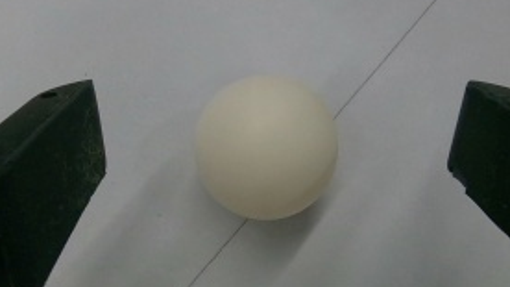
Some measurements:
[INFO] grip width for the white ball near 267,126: 3.7 cm
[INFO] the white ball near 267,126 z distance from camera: 9.8 cm
